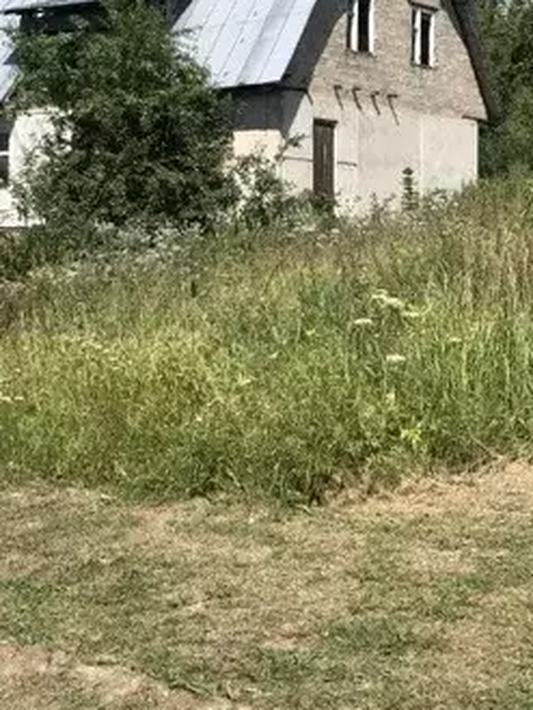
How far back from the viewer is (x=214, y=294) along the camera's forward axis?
8254 millimetres

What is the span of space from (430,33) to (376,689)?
87.9 ft

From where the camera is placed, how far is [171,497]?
5584 mm

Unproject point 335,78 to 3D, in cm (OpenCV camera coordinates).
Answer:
(137, -542, 2549)

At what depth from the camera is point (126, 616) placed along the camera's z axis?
13.3ft

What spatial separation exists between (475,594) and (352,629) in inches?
20.1

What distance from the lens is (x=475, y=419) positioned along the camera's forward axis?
5991mm

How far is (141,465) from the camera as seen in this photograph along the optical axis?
5.85 meters

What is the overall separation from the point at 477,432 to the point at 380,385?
556 mm

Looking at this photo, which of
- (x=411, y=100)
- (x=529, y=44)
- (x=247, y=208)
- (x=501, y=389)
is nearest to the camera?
(x=501, y=389)

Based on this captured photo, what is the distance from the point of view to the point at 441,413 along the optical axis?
19.8ft

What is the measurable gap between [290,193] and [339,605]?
18422 mm

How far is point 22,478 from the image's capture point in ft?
19.9

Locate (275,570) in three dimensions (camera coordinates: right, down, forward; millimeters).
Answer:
(26, 711, 4518)

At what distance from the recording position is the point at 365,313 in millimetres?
7419

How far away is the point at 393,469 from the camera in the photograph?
5.65 m

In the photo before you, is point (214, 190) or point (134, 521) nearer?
point (134, 521)

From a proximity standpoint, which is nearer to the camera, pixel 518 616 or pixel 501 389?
pixel 518 616

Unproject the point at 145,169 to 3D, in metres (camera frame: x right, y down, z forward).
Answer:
(-1.86, -2.85, 20.02)

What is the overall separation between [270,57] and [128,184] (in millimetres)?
4847

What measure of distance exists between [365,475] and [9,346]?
2978 mm

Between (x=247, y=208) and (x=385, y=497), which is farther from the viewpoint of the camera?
(x=247, y=208)

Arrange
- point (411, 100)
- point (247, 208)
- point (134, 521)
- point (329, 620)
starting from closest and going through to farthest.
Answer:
1. point (329, 620)
2. point (134, 521)
3. point (247, 208)
4. point (411, 100)
